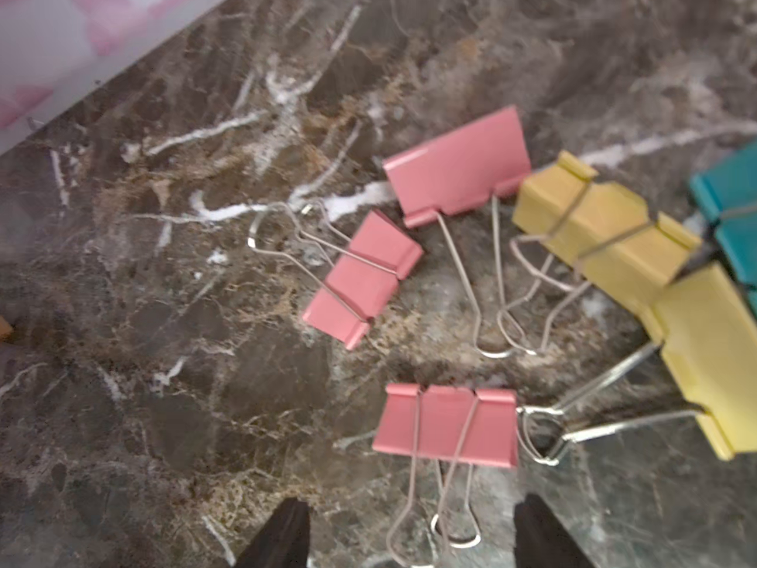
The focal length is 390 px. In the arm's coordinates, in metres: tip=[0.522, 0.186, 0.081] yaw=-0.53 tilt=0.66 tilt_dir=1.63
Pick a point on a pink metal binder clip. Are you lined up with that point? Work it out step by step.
Pink metal binder clip: pixel (446, 424)
Spot straight below the gripper: (456, 465)
Error right in the picture ≈ -0.006 m
Error up in the picture ≈ 0.010 m
Picture right, in the arm's axes = (cos(yaw), sin(yaw)) = (cos(-0.53), sin(-0.53)) = (0.863, -0.506)
Picture up, in the arm's axes = (-sin(yaw), cos(yaw)) = (0.506, 0.863)
Move = error right · picture right + error up · picture up = -0.006 · (0.863, -0.506) + 0.010 · (0.506, 0.863) = (0.000, 0.012) m
Goal = tip + move = (0.522, 0.186) + (0.000, 0.012) = (0.522, 0.198) m
Length of the move = √(0.000² + 0.012²) = 0.012 m
Lined up (within 0.02 m)? 0.012 < 0.02, so yes
